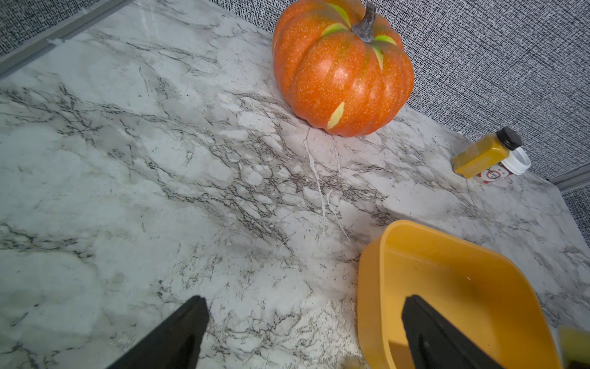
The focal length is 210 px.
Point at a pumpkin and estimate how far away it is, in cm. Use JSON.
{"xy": [343, 64], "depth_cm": 25.3}
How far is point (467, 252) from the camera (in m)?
0.274
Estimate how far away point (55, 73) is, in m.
0.244
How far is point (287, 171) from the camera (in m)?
0.294
